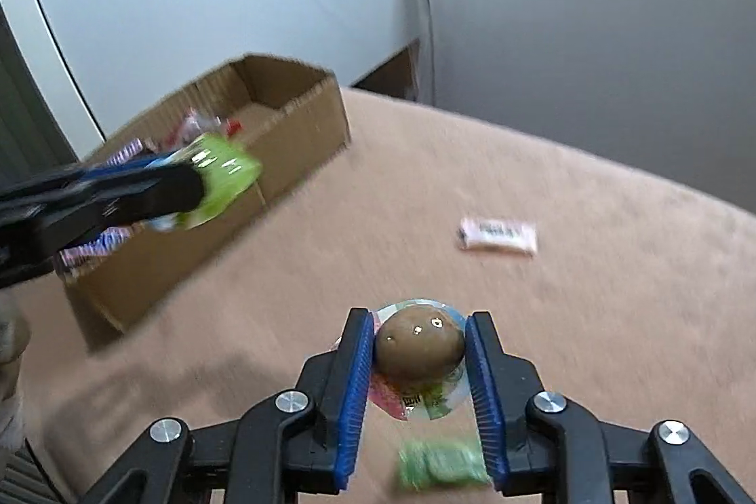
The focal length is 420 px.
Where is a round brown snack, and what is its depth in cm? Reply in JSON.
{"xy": [420, 344], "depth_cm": 11.4}
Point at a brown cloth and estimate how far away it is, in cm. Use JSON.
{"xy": [657, 301], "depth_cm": 21.5}
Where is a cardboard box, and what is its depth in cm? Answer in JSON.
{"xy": [295, 126], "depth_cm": 29.8}
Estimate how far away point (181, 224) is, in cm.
14.2
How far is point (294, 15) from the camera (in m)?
0.552
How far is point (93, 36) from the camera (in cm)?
31.8
